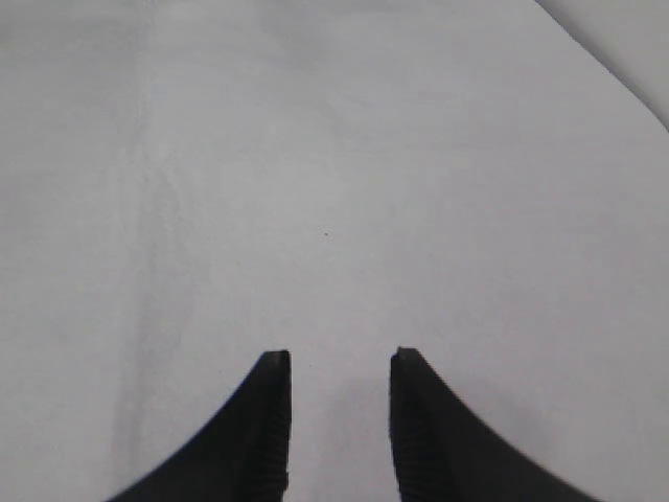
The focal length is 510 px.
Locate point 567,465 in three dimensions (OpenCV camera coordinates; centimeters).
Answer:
(10.0, 10.4, 22.7)

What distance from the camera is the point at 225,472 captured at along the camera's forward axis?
72mm

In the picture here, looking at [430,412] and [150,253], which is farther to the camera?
[150,253]

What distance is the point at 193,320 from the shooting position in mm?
253

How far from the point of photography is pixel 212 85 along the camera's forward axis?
1.297 ft

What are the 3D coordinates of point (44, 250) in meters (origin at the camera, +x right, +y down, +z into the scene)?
(-0.154, 0.011, 0.271)

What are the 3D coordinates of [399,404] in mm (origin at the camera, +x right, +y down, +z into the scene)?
(12, 35, 103)

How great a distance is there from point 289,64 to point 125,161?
0.557ft

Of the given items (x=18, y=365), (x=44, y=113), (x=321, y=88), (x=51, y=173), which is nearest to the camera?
(x=18, y=365)

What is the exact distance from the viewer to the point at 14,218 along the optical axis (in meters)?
0.283

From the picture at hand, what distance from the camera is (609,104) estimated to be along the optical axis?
446 millimetres

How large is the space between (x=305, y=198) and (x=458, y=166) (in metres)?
0.115

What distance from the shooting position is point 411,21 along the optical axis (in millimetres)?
512

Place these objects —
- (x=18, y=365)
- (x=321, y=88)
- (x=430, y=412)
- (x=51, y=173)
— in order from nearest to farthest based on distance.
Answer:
(x=430, y=412)
(x=18, y=365)
(x=51, y=173)
(x=321, y=88)

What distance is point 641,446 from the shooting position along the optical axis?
23.7 cm

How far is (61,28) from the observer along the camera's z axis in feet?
1.392

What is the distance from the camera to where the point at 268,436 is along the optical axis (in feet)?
0.284

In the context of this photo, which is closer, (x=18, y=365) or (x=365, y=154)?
(x=18, y=365)

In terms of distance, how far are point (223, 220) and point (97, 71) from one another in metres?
0.183

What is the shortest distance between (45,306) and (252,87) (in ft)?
0.736

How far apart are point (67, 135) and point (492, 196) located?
11.12 inches

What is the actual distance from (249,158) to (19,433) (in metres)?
0.198

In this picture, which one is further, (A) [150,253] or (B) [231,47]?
(B) [231,47]
